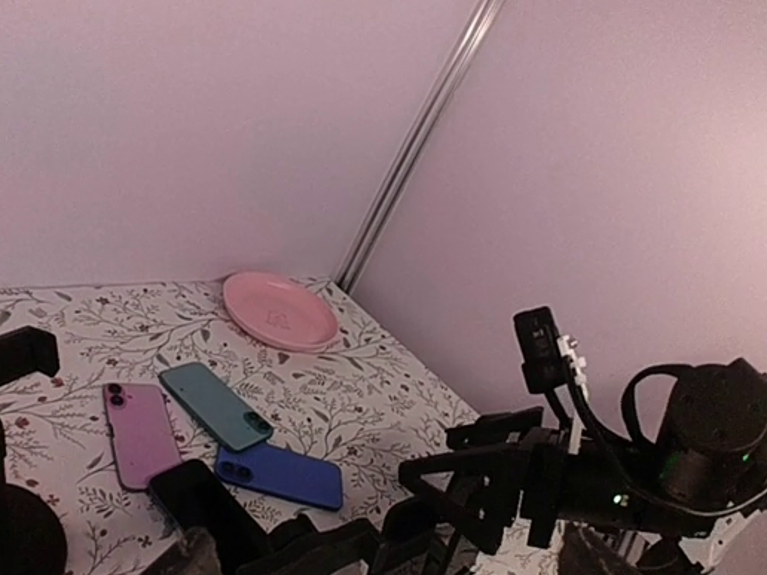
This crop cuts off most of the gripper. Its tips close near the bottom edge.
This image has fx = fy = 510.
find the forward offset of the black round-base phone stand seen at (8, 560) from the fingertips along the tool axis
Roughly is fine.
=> 103 millimeters
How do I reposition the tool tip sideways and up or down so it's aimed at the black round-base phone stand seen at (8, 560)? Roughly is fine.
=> 293 millimeters to the left, 214 millimeters down
